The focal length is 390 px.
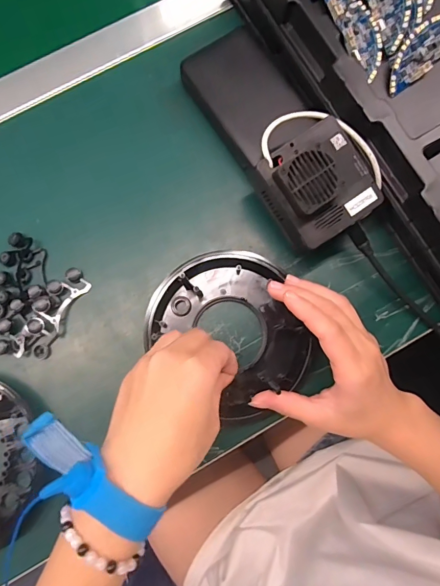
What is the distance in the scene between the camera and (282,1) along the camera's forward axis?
1.006 ft

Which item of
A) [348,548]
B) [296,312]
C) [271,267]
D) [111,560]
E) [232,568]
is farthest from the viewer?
[232,568]

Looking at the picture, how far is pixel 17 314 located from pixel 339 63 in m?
0.321

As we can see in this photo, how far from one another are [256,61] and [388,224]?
179mm

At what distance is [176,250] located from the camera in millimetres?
338

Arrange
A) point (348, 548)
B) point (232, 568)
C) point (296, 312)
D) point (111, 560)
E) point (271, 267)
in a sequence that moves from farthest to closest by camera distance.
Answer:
point (232, 568) > point (348, 548) > point (271, 267) > point (296, 312) > point (111, 560)

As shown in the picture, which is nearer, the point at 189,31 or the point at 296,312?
the point at 296,312

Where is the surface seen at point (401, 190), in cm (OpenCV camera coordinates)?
(14.1, -8.0, 30.1)

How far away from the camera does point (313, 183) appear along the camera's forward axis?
0.886ft

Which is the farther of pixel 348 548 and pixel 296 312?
pixel 348 548

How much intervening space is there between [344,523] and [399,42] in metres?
0.441

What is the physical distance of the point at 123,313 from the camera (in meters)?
0.325

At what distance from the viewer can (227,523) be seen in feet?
1.449

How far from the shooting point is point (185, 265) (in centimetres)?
31.3

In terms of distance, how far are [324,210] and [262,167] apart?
0.055 metres

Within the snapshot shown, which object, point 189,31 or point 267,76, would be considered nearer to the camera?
point 267,76

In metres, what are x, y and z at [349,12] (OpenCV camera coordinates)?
(0.107, -0.231, 0.319)

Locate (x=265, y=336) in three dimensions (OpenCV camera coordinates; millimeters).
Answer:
(37, 35, 319)

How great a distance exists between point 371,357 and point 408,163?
0.148 metres

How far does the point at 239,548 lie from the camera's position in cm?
40.8

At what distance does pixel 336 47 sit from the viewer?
294 mm

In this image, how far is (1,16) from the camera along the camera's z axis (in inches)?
23.92

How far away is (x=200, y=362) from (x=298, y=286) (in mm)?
97
